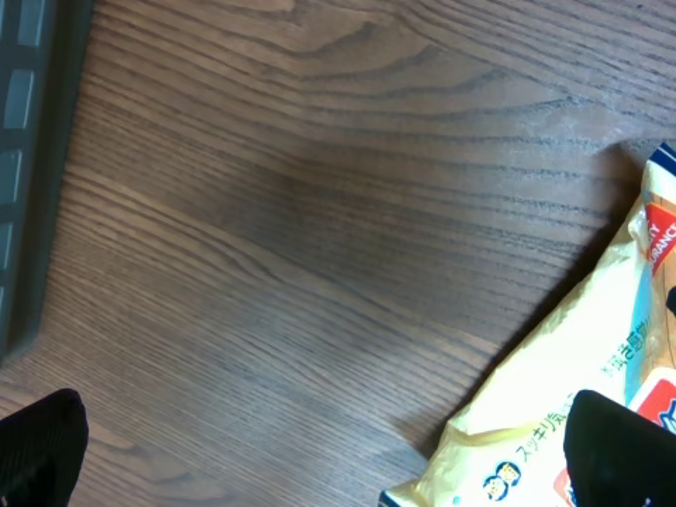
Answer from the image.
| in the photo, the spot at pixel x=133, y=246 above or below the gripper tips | above |
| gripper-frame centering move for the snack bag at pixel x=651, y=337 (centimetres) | right 13, down 4 |
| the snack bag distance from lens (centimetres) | 18 |
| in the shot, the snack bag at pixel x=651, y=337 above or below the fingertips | above |
